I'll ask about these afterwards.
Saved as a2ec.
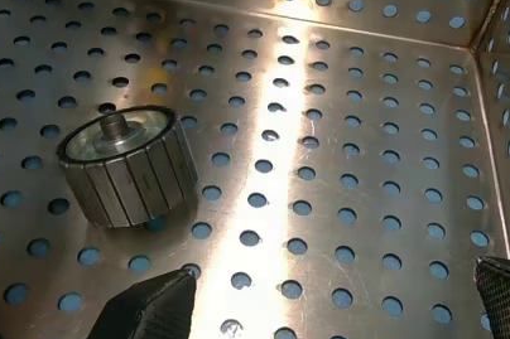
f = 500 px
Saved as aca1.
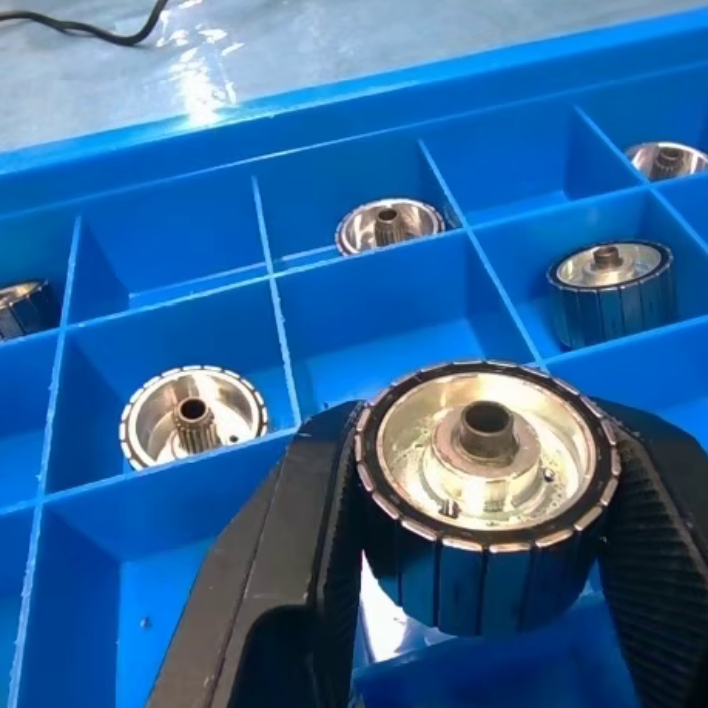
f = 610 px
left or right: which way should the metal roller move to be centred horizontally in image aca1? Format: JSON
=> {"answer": "left"}
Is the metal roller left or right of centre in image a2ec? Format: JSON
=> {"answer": "left"}
